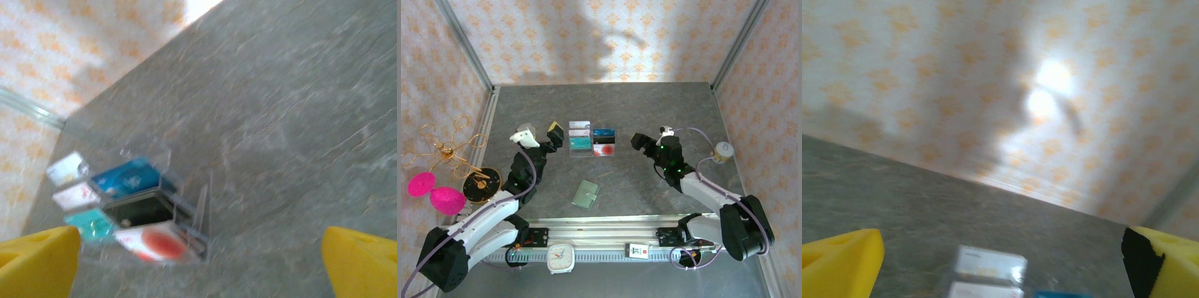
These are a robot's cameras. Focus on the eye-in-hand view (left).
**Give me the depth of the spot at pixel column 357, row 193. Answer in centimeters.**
18.2 cm.

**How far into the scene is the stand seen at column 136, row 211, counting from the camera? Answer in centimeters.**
24.3 cm.

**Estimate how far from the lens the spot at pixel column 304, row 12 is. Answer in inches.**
11.7 in.

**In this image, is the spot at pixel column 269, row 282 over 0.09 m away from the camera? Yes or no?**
Yes.

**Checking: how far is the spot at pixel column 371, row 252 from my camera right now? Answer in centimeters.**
7.0 cm.

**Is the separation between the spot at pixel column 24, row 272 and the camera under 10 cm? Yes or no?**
Yes.

